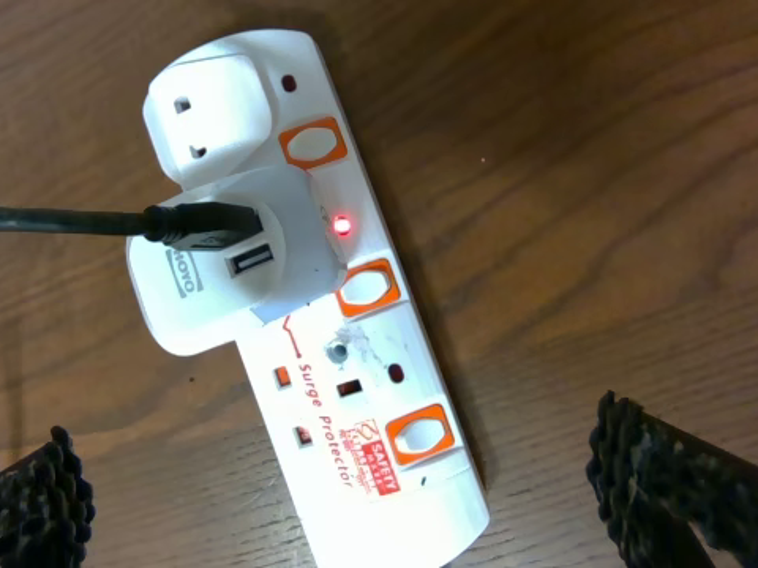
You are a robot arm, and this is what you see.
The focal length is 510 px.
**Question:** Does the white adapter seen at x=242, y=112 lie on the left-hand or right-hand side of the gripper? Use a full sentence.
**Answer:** In the photo, the white adapter seen at x=242, y=112 is found to the left of the gripper.

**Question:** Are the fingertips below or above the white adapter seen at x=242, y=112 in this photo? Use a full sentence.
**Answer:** In the photo, the fingertips are below the white adapter seen at x=242, y=112.

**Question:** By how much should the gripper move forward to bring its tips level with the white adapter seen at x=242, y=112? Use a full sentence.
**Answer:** Counting only the direction the gripper points, the white adapter seen at x=242, y=112 is ahead of the jaw tips by 0.116 m.

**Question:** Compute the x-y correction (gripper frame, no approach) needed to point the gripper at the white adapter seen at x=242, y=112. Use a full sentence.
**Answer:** To line the gripper up with the white adapter seen at x=242, y=112 in its own frame, it should move 0.028 m to the left and 0.050 m up.

